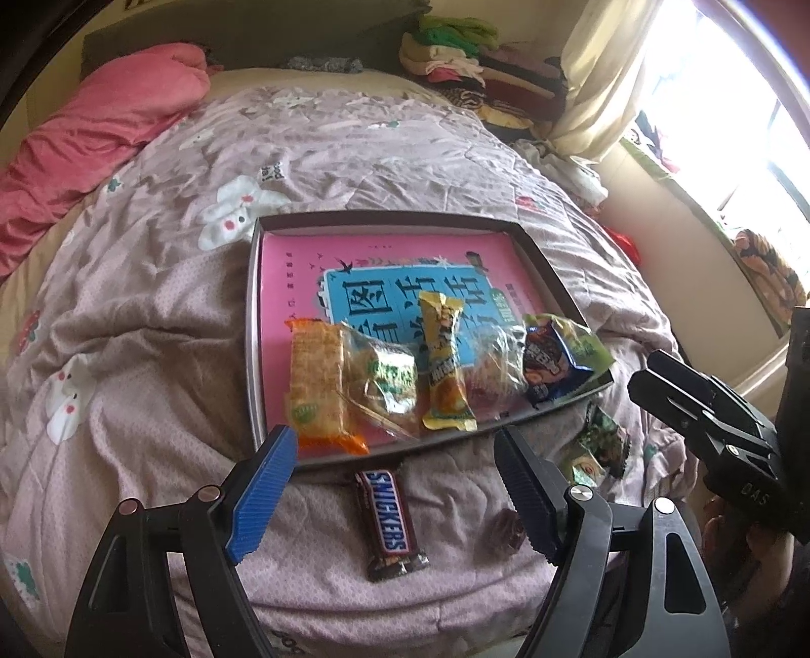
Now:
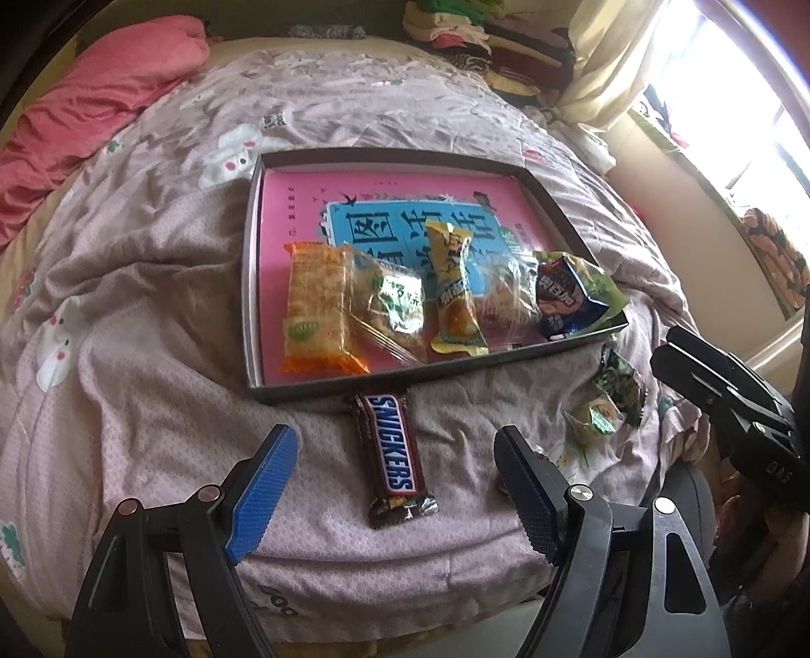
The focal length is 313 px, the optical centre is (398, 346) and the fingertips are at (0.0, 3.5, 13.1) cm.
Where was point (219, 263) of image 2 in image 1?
[224, 338]
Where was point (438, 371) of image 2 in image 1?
[429, 446]
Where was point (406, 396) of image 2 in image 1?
[399, 469]
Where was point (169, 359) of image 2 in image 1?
[181, 431]
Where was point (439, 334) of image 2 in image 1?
[430, 411]
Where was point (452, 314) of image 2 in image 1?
[442, 393]
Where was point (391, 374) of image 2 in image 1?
[386, 453]
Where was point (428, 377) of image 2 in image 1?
[420, 451]
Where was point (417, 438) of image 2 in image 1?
[409, 504]
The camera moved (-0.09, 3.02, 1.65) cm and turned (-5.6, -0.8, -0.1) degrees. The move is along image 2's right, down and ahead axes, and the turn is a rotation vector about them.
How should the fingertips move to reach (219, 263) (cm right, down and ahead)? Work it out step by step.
Match in image 1: (224, 338)
Lens distortion: too large to triangulate
Depth by eye ≈ 18.2 cm
Right of the camera ≈ -12.1 cm
Down from the camera ≈ -5.6 cm
From the fingertips = (right, down, depth) - fingertips = (-12.1, -5.6, 18.2) - (0.0, 3.5, 13.1) = (-12.1, -9.1, 5.1) cm
Between the fingers? no
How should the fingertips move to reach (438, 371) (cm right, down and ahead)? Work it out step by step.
Match in image 1: (429, 446)
Lens distortion: too large to triangulate
Depth by eye ≈ 17.7 cm
Right of the camera = (x - centre x) · depth / focal length = (438 - 398) · 17.7 / 313 = 2.3 cm
Down from the camera = (y - centre y) · depth / focal length = (371 - 346) · 17.7 / 313 = 1.4 cm
From the fingertips = (right, down, depth) - fingertips = (2.3, 1.4, 17.7) - (0.0, 3.5, 13.1) = (2.3, -2.1, 4.6) cm
Between the fingers? no
